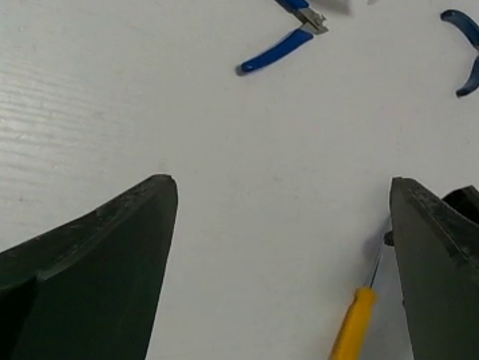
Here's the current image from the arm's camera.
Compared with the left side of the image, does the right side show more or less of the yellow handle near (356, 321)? more
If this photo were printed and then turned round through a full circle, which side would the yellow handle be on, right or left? right
